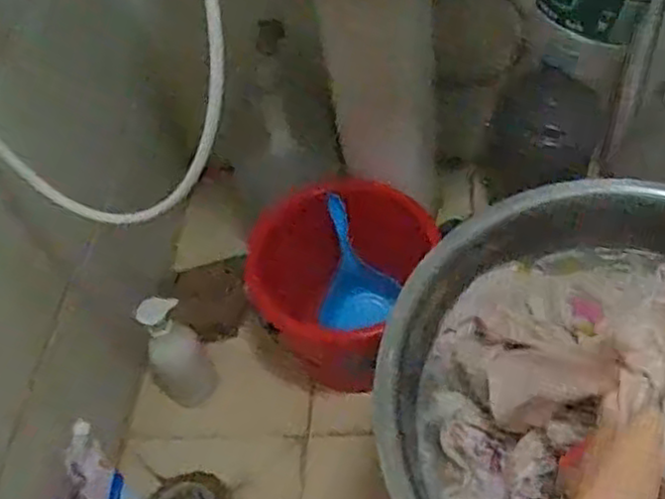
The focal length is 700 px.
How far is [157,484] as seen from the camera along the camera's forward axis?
1.208m

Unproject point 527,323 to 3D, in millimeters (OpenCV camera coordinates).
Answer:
(165, 62, 568)

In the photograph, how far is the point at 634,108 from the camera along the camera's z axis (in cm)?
126.9

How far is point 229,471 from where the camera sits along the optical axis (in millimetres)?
1203

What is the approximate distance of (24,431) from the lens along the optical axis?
38.57 inches

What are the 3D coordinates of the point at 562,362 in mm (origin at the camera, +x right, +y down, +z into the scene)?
(177, 86, 515)

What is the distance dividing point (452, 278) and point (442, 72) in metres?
0.658

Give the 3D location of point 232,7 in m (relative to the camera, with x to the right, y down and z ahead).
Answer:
(-0.155, -0.391, 1.144)

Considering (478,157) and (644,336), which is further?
(478,157)

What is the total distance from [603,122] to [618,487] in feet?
3.471

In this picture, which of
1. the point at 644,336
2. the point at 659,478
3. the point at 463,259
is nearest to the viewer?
the point at 659,478

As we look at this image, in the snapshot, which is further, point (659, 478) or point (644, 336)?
point (644, 336)

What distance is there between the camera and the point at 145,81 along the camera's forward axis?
1.160 metres

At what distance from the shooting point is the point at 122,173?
120.7 cm

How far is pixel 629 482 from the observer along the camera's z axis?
0.371m

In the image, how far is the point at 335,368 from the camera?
122.4 centimetres

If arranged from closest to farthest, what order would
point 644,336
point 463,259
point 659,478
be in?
point 659,478, point 644,336, point 463,259

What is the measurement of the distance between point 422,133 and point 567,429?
0.846 metres

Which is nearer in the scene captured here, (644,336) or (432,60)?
(644,336)

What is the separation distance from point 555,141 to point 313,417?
68.6 cm

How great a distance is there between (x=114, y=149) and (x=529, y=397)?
34.64 inches

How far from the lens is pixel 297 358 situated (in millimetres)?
1236

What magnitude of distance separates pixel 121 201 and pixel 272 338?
33.9 cm
